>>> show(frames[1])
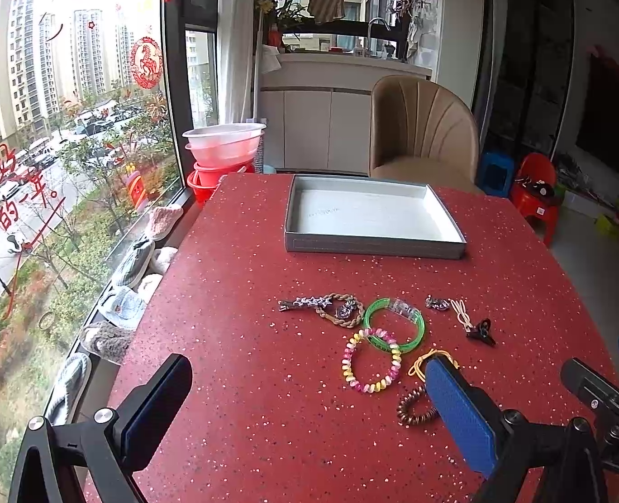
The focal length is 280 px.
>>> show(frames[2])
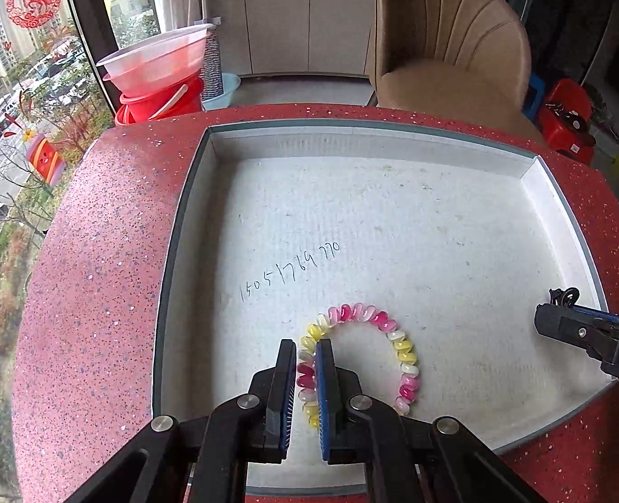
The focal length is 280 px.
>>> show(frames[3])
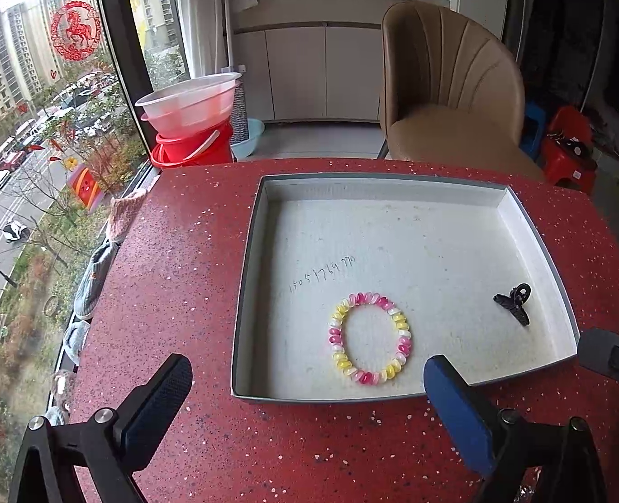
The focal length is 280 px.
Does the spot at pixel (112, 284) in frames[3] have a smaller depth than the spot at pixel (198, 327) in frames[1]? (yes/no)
Yes
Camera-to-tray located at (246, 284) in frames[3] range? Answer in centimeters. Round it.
Approx. 18 centimeters
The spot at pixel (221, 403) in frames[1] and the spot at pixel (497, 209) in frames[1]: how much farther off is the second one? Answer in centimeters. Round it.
Approx. 35 centimeters
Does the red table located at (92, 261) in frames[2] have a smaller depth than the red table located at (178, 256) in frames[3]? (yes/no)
Yes
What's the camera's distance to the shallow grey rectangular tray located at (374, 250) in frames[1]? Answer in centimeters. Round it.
Approx. 41 centimeters
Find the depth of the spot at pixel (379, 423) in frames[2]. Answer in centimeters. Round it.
Approx. 6 centimeters
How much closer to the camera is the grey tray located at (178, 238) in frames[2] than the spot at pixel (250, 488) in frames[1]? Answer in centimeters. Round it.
4 centimeters
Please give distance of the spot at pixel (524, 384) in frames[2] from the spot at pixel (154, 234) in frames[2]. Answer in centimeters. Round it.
Approx. 26 centimeters
